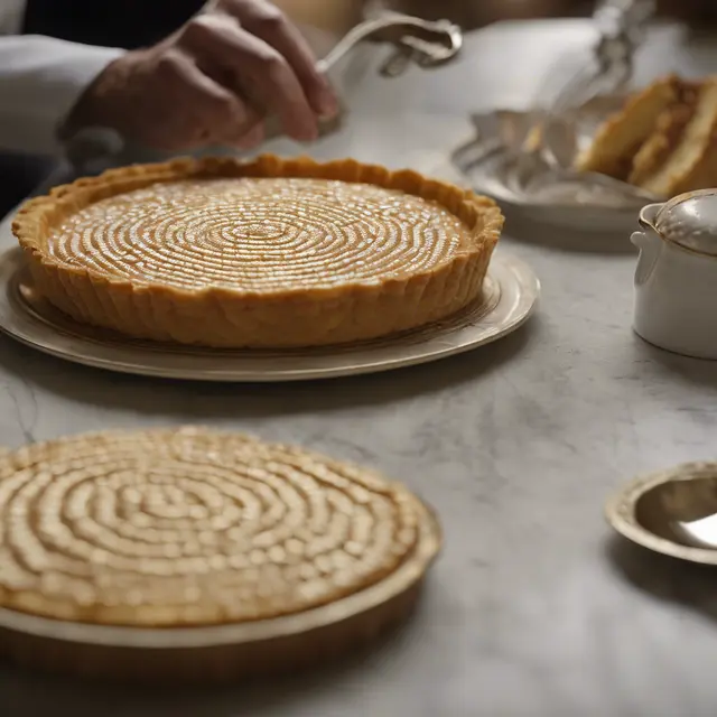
The overall length of the golden tart crust at pixel (x=258, y=249) works out to 252 millimeters.
Looking through the camera, the slice of cake at pixel (x=629, y=129) is about 1106 millimeters away.
The distance between the lens and the silver serving dish at pixel (x=548, y=169) is 1120 millimeters.
